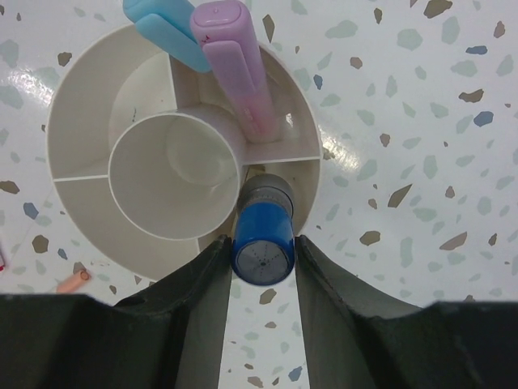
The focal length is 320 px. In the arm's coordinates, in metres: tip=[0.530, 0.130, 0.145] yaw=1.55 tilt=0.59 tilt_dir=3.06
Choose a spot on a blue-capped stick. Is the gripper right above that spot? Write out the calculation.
Blue-capped stick: pixel (263, 222)
Where the gripper would land: (262, 237)
Gap right in the picture ≈ 0.001 m
Gap up in the picture ≈ 0.012 m
Picture right, in the arm's axes = (cos(yaw), sin(yaw)) = (cos(1.55), sin(1.55)) = (0.021, 1.000)
Picture up, in the arm's axes = (-sin(yaw), cos(yaw)) = (-1.000, 0.021)
Move = gap right × picture right + gap up × picture up = 0.001 × (0.021, 1.000) + 0.012 × (-1.000, 0.021) = (-0.012, 0.001) m
New position = tip + move = (0.530, 0.130) + (-0.012, 0.001) = (0.518, 0.131) m
Length of the move = √((-0.012)² + 0.001²) = 0.012 m
Lined up (within 0.02 m)? 0.012 < 0.02, so yes
